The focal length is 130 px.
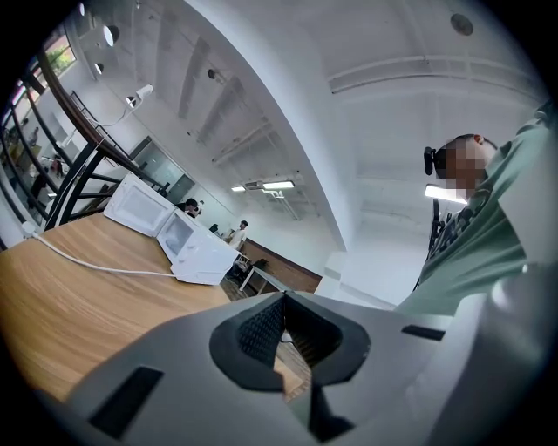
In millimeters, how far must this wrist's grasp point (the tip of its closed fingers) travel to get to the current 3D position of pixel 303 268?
3488

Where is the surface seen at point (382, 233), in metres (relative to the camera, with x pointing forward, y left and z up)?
(2.540, -2.258, -0.133)

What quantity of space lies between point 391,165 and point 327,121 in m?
1.418

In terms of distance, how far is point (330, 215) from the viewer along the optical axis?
76.65 inches

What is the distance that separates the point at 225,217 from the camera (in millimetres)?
6082

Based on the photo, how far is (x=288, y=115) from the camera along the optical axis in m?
0.992

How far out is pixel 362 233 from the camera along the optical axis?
278.9 cm

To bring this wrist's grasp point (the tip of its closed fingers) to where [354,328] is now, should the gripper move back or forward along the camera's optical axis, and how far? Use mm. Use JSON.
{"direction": "back", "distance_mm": 58}

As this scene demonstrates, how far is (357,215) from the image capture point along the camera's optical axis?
2.699 meters

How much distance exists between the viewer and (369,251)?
8.231ft

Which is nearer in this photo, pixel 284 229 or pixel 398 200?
pixel 398 200

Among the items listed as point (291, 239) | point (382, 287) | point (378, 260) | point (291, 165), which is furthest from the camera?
point (291, 239)

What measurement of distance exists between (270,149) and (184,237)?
126.14 inches

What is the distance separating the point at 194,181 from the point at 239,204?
235.6cm

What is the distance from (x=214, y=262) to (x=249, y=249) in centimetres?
435.5

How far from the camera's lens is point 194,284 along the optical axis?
22.10 inches

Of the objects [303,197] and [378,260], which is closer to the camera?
[378,260]

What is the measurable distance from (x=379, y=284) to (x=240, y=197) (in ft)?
21.070

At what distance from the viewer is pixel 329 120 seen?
1417 millimetres

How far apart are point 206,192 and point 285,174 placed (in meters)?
3.874

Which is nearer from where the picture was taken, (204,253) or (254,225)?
(204,253)

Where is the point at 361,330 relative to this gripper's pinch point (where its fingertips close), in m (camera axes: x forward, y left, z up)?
(-0.061, -0.032, 0.002)

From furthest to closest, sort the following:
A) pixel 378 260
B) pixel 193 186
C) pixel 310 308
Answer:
pixel 193 186, pixel 378 260, pixel 310 308

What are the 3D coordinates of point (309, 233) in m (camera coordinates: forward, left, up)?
(3.839, -0.841, -0.202)

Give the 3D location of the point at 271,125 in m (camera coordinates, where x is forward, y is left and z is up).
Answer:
(2.423, 0.212, 2.180)

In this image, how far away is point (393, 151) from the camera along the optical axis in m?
1.587

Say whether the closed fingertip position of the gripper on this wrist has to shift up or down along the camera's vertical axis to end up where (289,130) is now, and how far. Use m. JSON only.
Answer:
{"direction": "up", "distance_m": 0.970}
